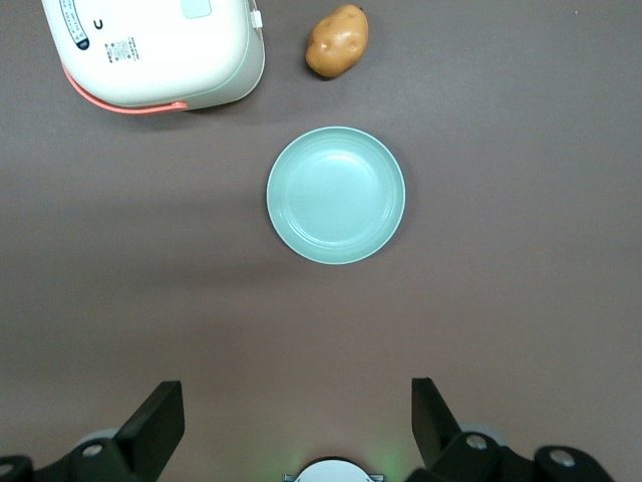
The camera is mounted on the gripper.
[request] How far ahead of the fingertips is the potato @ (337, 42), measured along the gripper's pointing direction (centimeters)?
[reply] 36.1 centimeters ahead.
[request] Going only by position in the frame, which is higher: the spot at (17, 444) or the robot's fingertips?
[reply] In the frame, the robot's fingertips appear higher than the spot at (17, 444).
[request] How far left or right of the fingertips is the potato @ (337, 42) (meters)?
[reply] Approximately 0.023 meters to the right.
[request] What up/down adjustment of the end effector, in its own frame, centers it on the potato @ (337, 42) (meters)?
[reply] Move 0.258 meters up.
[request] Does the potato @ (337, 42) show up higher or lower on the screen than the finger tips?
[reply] In the photo, the potato @ (337, 42) appears higher than the finger tips.
